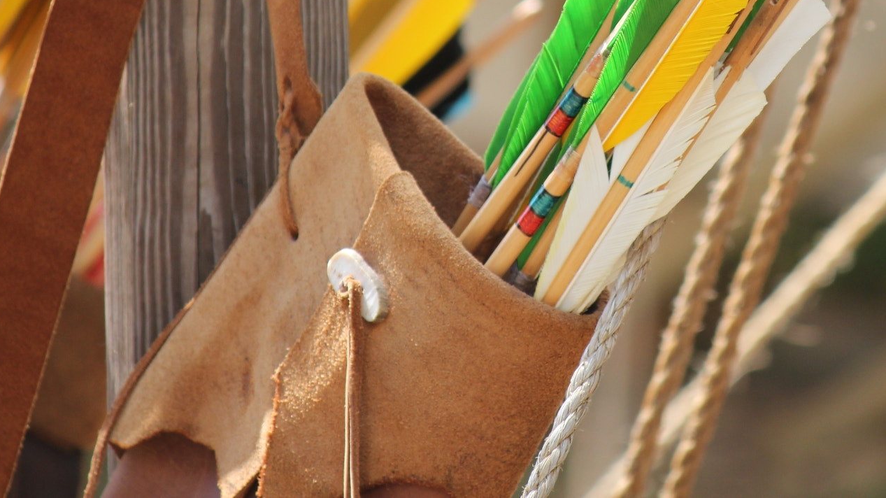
Give me the depth of the white feather located at (638, 202). Report lengths in centimeters. Reply in plain English.
64.0 centimeters.
What's the depth to the green feather located at (567, 42), in centimeters? Reply in plain English.
67.1 centimeters, roughly.
I need to know if the spot at pixel (61, 149) is closer than 50 centimeters to the camera. Reply YES or NO.
NO
Give me the range from the camera to the spot at pixel (163, 70). Report lengths in centimeters. Reply in plain English.
72.3 centimeters or so.
Measure how far the white feather located at (638, 202) and the green feather located at (567, 42) are from each other. Report lengths in centimeters. Reply in plain English.
Just about 7.2 centimeters.
How much distance lies between the spot at pixel (61, 149) and the spot at pixel (623, 277), point to point, in centimeters? Reply in plain English.
24.2 centimeters or so.
